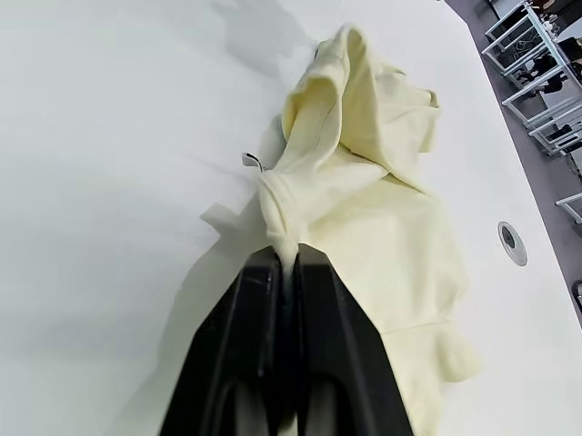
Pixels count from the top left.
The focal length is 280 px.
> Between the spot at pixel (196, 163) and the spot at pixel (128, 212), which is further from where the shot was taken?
the spot at pixel (196, 163)
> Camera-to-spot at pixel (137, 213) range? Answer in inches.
about 5.1 in
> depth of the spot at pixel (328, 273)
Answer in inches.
about 2.9 in
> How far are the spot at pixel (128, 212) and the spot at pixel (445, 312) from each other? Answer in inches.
about 8.0 in
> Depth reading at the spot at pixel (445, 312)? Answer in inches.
about 7.6 in
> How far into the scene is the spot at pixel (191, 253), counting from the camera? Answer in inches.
about 5.3 in
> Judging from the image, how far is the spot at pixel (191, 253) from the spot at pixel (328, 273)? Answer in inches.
about 3.4 in
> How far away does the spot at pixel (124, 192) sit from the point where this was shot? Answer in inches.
about 5.1 in
